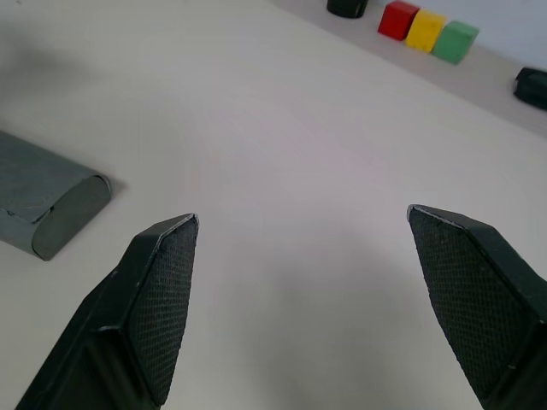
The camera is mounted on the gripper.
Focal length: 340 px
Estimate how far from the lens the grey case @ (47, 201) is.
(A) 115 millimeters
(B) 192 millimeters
(B)
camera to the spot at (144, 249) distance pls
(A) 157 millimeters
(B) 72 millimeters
(B)
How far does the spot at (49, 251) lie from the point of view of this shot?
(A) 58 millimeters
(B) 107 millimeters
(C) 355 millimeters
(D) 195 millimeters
(D)
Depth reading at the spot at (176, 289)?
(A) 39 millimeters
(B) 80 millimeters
(B)
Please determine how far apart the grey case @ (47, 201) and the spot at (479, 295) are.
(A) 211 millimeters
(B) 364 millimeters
(A)
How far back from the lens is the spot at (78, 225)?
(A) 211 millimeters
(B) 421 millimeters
(A)
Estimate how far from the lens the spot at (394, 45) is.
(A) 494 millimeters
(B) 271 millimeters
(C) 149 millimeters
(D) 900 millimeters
(A)
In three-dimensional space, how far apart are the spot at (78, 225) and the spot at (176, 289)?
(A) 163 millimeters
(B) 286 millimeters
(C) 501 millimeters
(A)
